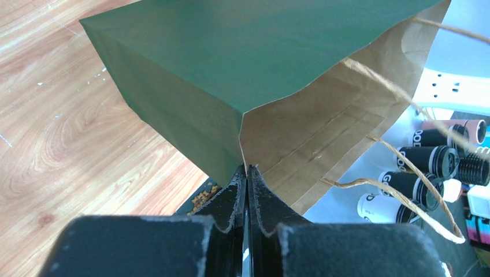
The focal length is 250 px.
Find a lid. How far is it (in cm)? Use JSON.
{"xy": [444, 163], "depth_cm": 58.0}
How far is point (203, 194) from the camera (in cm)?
42.1
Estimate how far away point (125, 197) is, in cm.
34.1
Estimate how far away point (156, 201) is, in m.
0.364
